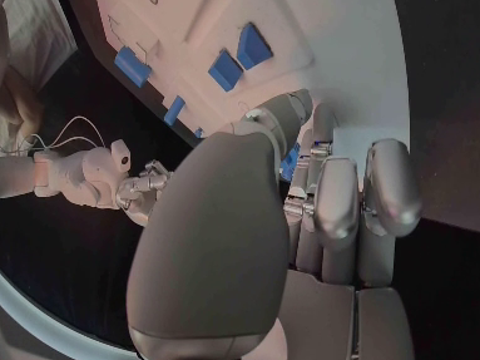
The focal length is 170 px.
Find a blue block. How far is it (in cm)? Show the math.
Position in the image: (253, 49)
Endpoints: (240, 35), (260, 62)
Size in the image = √((260 - 240)² + (62 - 35)²) = 34 px
True size ≈ 1.8 cm
Distance from the camera = focal length × true size / size in the image = 170 × 1.8 / 34 = 9.0 cm
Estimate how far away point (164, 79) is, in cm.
23.6
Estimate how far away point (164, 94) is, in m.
0.298
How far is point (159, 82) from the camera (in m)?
0.256
